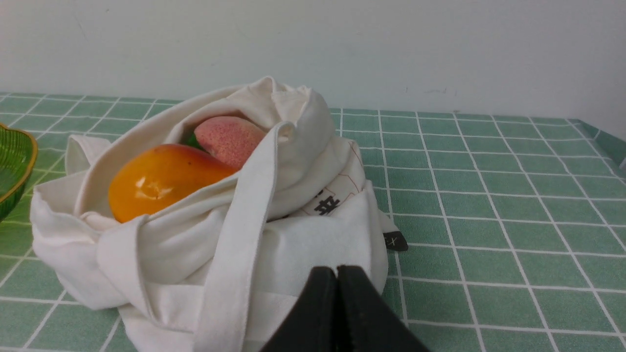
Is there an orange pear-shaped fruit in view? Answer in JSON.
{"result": true}
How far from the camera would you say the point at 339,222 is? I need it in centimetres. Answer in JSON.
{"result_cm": 28}
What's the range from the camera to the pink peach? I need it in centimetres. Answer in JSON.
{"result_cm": 35}
